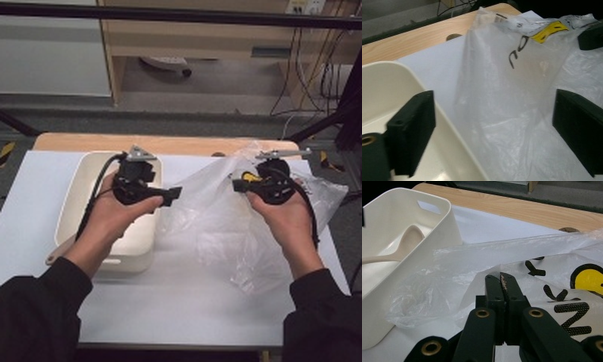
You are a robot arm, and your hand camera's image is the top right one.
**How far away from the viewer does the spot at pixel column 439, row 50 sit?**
Looks like 14.1 inches.

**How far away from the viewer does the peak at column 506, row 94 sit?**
Looks like 12.4 inches.

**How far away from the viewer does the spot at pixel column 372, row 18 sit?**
Looks like 51.3 inches.

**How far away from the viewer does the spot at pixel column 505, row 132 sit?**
Looks like 10.7 inches.

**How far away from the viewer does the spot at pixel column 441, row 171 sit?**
Looks like 8.7 inches.

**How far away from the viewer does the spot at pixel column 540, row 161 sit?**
Looks like 9.9 inches.

